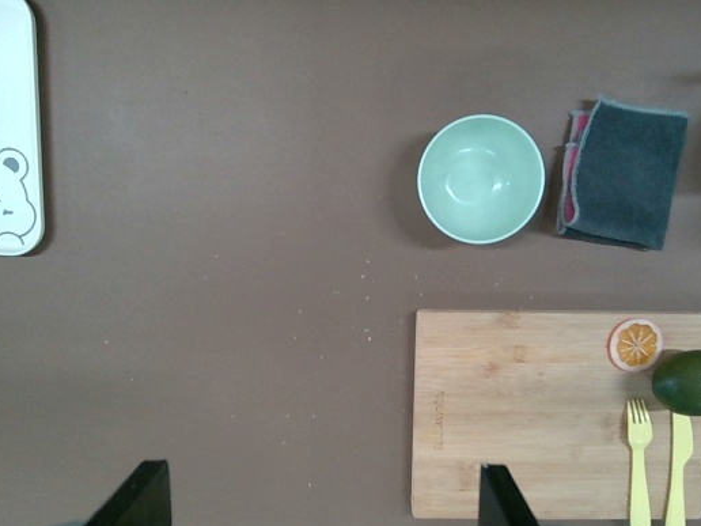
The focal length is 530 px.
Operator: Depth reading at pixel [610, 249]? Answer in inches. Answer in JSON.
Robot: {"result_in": 21.8}
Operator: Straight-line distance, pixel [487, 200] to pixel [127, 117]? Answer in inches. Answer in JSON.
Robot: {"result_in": 15.0}
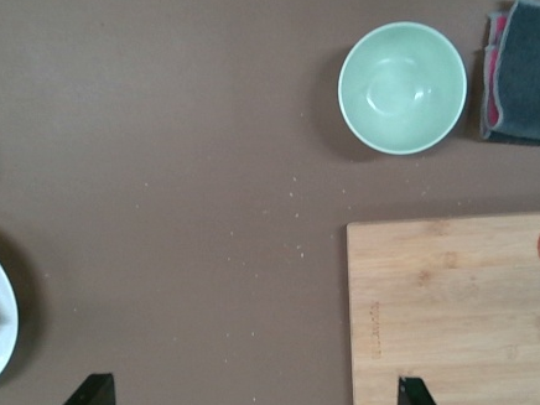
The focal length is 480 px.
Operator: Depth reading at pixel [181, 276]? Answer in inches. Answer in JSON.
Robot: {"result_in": 21.4}
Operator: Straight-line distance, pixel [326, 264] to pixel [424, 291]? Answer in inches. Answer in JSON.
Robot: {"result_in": 4.4}
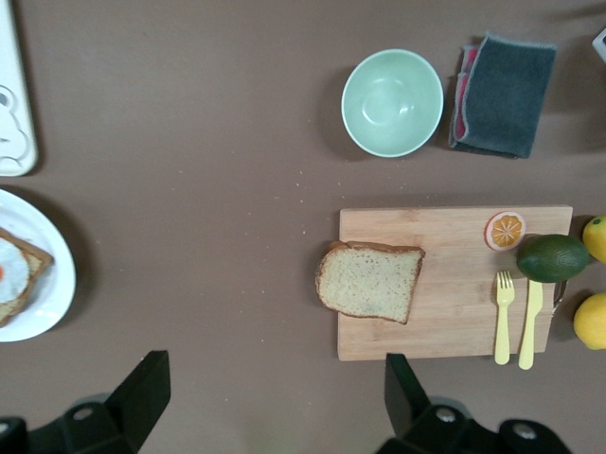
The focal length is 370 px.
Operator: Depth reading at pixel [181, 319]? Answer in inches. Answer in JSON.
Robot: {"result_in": 21.7}
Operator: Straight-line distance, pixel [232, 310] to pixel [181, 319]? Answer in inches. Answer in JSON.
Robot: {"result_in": 3.1}
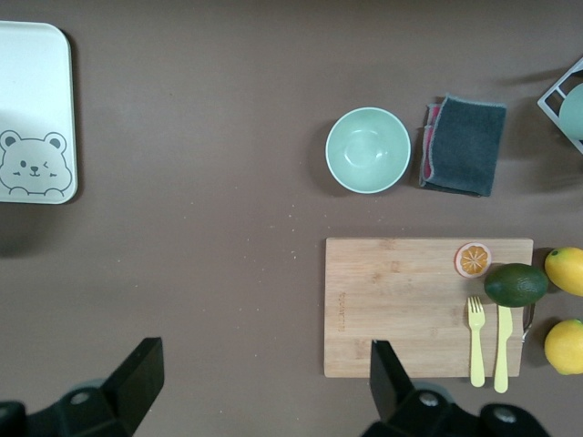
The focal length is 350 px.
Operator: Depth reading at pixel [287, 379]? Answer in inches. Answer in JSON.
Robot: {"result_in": 24.0}
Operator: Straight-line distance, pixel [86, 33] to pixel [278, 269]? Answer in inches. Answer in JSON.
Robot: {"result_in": 18.4}
